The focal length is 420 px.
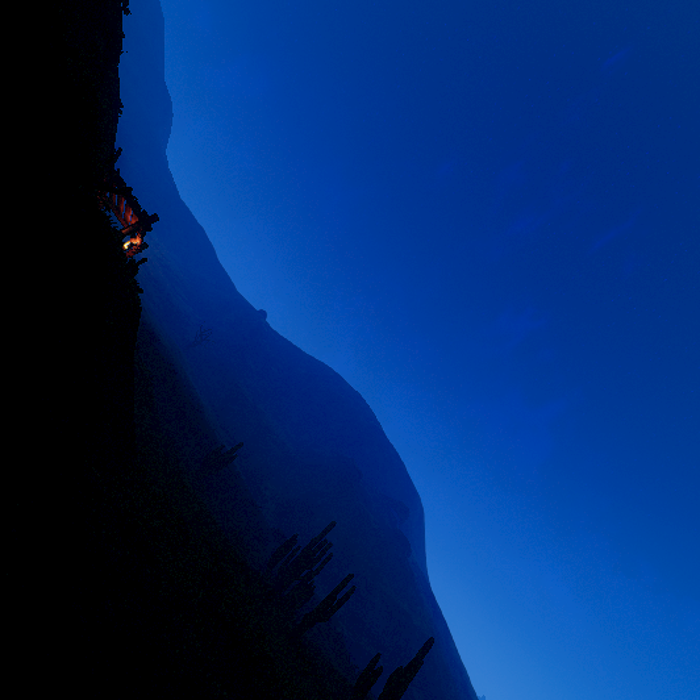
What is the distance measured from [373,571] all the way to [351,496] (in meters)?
13.3

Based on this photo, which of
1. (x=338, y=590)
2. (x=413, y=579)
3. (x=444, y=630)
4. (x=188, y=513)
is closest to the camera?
(x=188, y=513)

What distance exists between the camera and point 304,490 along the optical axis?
64717 millimetres

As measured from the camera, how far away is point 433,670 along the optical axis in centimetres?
5274

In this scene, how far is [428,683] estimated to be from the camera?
51170 millimetres

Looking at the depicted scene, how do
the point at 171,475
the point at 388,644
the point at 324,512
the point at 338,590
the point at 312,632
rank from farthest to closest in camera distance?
the point at 324,512, the point at 388,644, the point at 312,632, the point at 171,475, the point at 338,590

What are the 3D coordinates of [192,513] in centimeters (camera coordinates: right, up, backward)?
(-671, -700, -1796)

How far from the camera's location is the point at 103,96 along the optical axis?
42.5 ft

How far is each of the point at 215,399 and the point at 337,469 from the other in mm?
25445

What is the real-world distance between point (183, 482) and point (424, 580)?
72.5 m

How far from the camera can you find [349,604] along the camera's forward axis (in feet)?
170

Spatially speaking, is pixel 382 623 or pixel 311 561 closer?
pixel 311 561

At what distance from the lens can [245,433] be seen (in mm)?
64449

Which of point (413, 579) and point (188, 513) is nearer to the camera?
point (188, 513)

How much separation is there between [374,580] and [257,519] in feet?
83.7

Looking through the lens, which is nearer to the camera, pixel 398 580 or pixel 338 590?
pixel 338 590

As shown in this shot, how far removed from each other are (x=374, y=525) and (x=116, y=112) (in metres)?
66.0

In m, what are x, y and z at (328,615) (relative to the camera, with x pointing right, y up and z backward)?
(-0.95, -11.49, -18.43)

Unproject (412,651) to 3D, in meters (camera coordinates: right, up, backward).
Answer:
(7.48, -36.31, -51.41)

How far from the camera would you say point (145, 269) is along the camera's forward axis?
7802 centimetres

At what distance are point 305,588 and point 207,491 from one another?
13025 mm

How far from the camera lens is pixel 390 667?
4686 centimetres

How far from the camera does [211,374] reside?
71.6 meters
